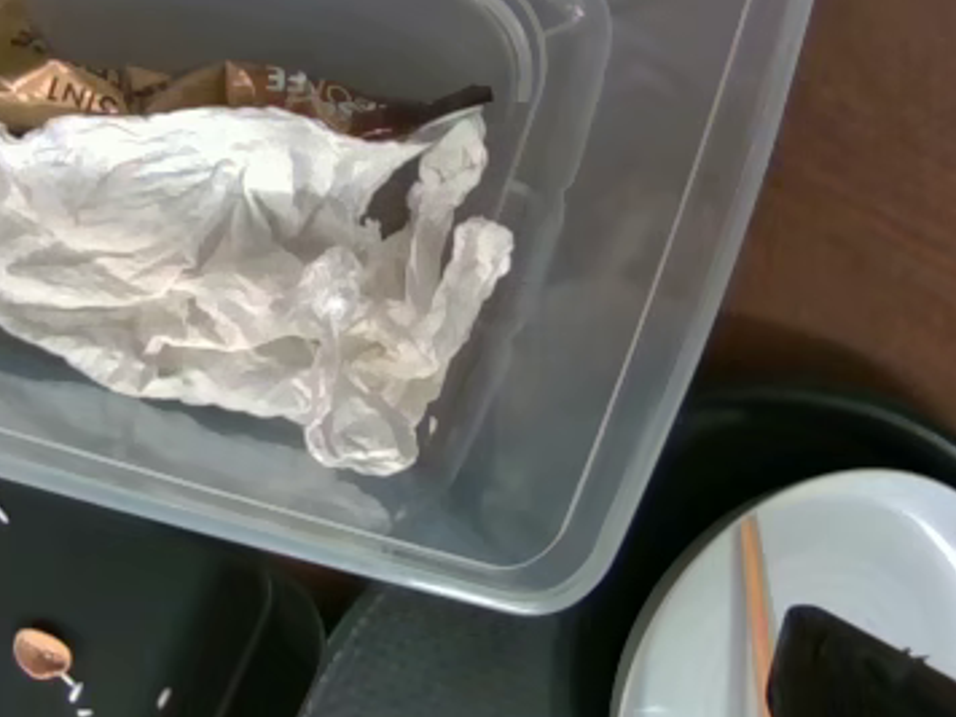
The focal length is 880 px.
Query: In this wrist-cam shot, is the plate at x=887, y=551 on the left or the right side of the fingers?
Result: right
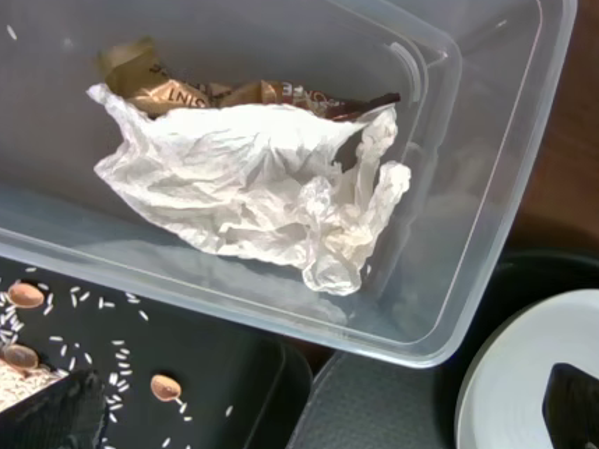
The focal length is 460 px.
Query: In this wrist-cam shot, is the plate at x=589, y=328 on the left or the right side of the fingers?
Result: right
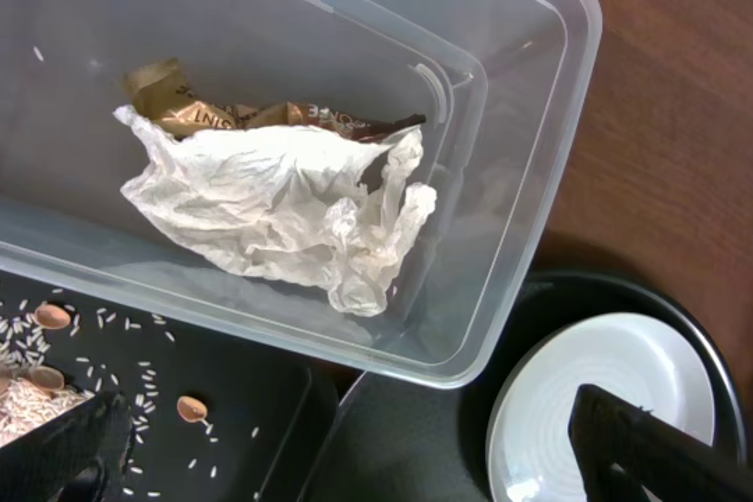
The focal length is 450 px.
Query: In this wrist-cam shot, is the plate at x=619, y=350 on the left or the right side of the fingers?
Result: right
